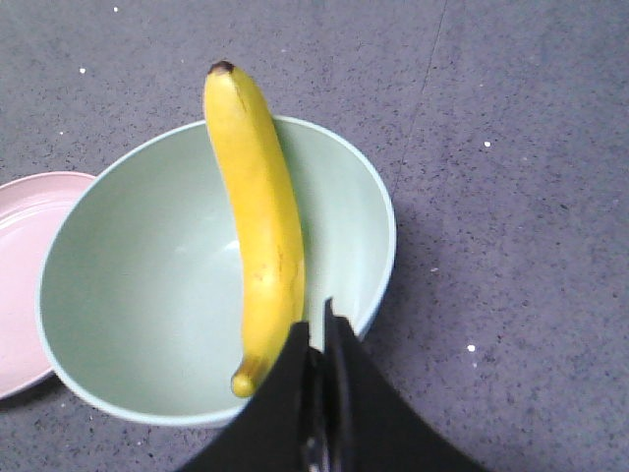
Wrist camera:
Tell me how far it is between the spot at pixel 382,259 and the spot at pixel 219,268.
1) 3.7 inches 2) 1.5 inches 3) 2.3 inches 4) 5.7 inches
4)
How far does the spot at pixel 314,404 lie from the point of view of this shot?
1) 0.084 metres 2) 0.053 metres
1)
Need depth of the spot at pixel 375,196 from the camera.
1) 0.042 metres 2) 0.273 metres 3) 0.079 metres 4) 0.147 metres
2)
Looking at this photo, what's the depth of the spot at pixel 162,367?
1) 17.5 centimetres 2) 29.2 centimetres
2)
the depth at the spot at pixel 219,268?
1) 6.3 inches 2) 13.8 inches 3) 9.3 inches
2)
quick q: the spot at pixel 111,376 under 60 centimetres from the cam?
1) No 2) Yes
2)
